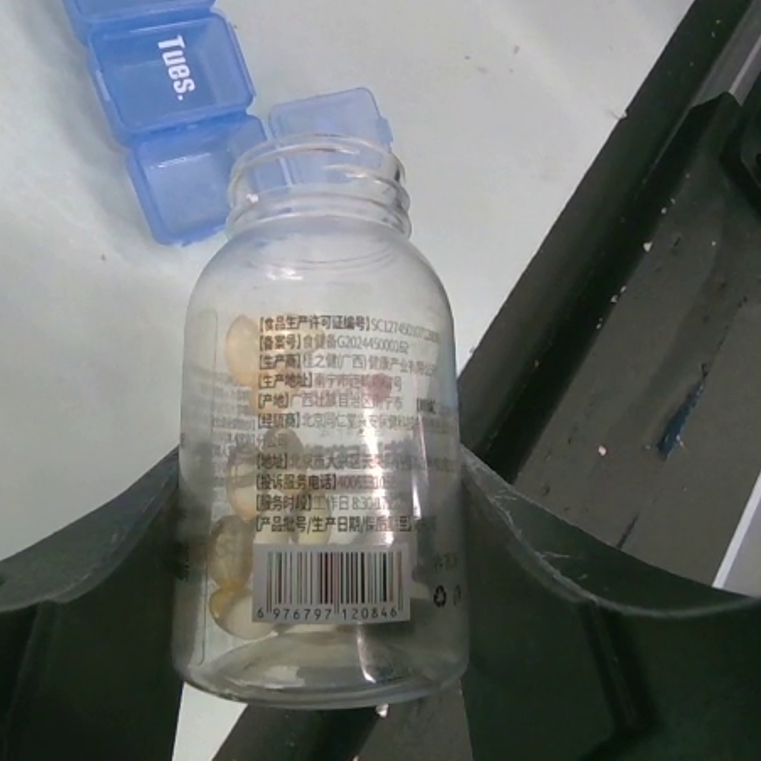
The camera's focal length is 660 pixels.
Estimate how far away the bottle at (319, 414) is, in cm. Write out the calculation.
Real size: about 9.2 cm
Endpoints: (319, 135), (319, 707)
Size in the image = 707 - 135 = 572 px
Depth = focal length * real size / size in the image = 660 * 9.2 / 572 = 10.6 cm
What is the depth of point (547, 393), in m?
0.26
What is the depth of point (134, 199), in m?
0.19
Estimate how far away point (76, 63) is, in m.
0.18
